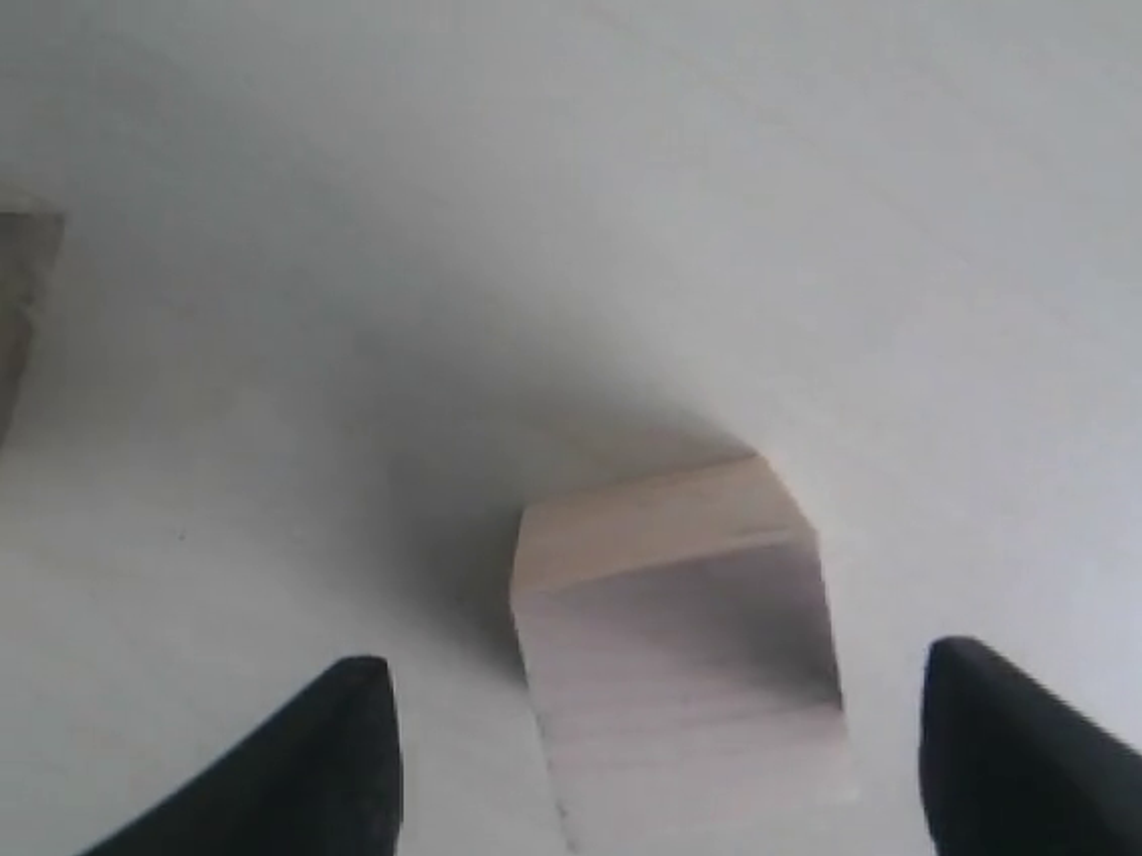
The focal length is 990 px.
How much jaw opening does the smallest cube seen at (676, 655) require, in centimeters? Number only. 3.9
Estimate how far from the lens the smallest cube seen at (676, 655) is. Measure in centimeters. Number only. 12.6
